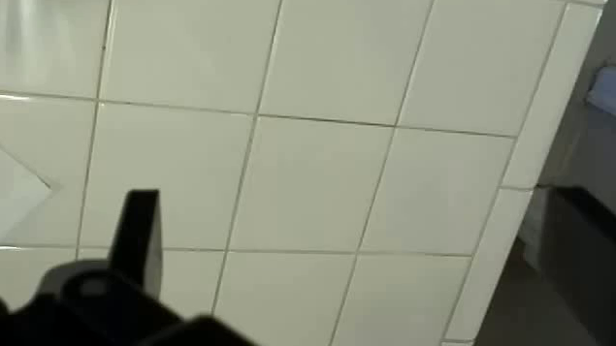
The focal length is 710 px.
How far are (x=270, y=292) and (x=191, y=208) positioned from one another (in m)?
0.110

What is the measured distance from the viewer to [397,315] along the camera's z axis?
65.4 cm

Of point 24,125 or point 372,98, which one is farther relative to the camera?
point 372,98

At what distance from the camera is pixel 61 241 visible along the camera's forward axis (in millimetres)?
494

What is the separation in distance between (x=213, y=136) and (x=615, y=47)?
5.354 feet

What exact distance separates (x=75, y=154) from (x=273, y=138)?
0.142 metres

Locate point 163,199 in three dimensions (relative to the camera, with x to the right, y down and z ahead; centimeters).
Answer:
(-10.5, 1.9, 51.0)

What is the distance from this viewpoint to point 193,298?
0.562m

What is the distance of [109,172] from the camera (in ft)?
1.584

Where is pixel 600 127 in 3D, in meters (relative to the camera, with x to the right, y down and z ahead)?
(0.727, -0.118, 1.887)

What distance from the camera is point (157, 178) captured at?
500mm

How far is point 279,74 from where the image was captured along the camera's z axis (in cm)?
49.7

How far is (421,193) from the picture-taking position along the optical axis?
1.959 feet

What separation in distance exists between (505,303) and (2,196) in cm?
191.6

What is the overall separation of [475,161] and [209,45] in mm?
253

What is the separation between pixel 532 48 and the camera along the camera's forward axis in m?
0.566

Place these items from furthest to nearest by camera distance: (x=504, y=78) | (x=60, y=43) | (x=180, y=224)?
(x=504, y=78), (x=180, y=224), (x=60, y=43)

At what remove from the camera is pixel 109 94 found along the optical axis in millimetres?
456

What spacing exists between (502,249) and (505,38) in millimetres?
201

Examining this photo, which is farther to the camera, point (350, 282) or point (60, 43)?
point (350, 282)

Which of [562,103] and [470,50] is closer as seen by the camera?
[470,50]

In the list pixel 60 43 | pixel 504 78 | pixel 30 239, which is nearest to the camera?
pixel 60 43

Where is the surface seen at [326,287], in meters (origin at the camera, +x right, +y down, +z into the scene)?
(0.014, 0.095, 0.608)
